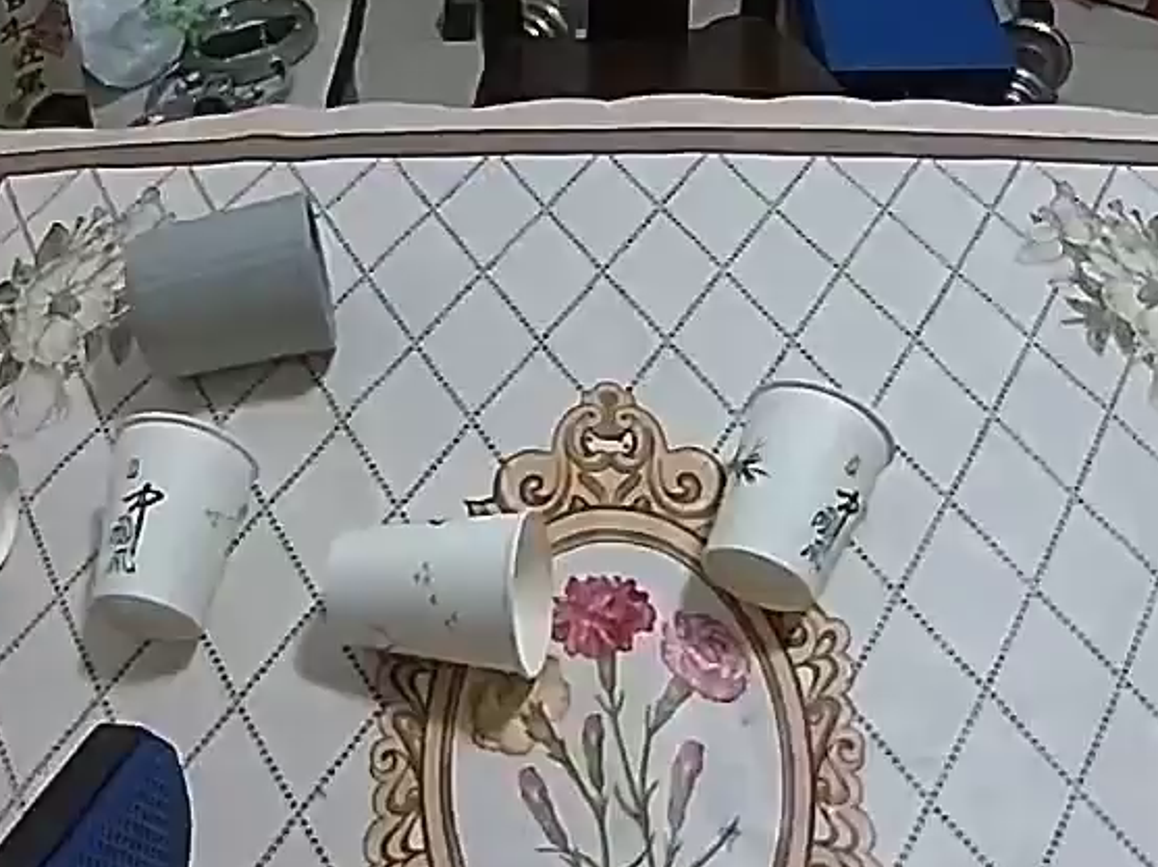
Query: Suppose the gray cup at (219, 294) stays put and the white paper cup at (809, 452) is blown toward it. Would the white paper cup at (809, 452) drift to the right in the photo?
Result: no
Query: Would the left-right distance between the gray cup at (219, 294) and the white paper cup at (809, 452) start shrinking if the gray cup at (219, 294) rolled toward the right of the picture?
Result: yes
